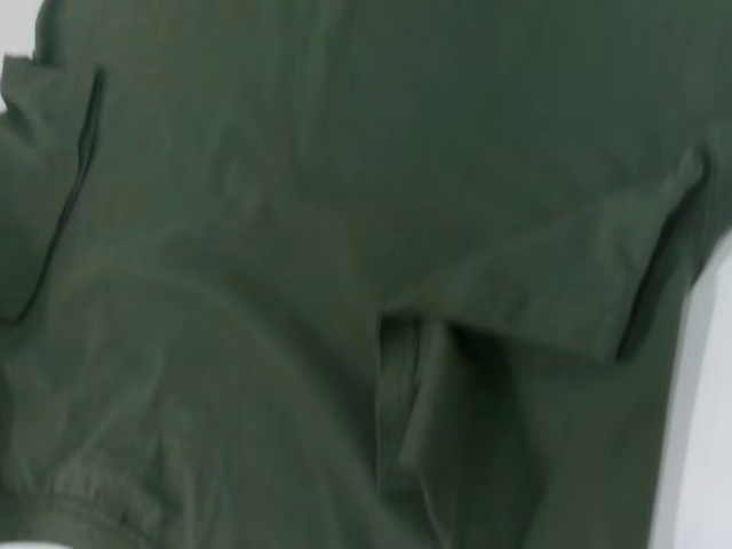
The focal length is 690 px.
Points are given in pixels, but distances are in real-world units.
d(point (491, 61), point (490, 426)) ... 17.5 cm
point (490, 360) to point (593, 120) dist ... 11.5 cm
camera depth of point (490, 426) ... 28.5 cm
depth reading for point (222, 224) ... 38.9 cm
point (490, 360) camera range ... 29.3 cm
